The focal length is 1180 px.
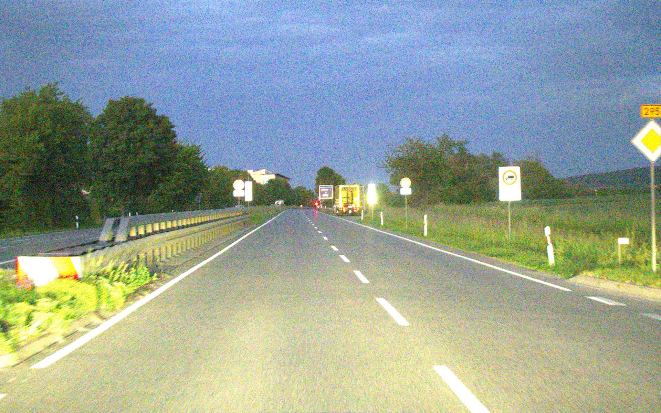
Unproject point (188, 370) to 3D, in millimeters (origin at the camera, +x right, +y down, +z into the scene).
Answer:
(-1208, 1441, 10193)

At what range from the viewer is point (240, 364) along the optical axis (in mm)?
10622

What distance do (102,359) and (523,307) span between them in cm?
772

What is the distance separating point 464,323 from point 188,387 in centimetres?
608

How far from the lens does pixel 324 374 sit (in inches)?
402

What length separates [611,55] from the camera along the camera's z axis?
22.2 metres

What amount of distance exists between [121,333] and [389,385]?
441 cm

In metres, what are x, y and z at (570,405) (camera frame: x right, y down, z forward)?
(1.80, 1.50, 8.74)

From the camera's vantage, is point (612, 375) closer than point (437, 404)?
No

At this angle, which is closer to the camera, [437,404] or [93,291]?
[437,404]

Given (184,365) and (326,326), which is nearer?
(184,365)

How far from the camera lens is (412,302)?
57.6 ft

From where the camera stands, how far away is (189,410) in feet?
27.2

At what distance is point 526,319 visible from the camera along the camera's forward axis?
598 inches

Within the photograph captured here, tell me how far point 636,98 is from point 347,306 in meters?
8.56

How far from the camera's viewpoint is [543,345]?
12.5 m

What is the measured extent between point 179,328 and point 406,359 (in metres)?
3.40

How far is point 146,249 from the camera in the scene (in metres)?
22.3

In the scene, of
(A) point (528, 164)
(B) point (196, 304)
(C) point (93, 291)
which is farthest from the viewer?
(A) point (528, 164)

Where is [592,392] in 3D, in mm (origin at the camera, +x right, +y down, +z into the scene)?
(2116, 1518, 9459)

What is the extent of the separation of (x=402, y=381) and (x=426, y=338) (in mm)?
3102

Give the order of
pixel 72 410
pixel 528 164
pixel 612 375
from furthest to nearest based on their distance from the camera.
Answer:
pixel 528 164 → pixel 612 375 → pixel 72 410

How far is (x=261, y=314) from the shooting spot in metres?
15.2
